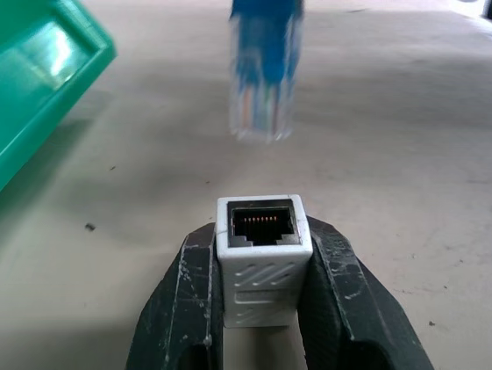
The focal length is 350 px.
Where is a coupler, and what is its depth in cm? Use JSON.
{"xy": [261, 255], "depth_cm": 7.5}
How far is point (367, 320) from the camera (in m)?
0.06
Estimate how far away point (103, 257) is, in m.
0.11
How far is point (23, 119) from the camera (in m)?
0.12
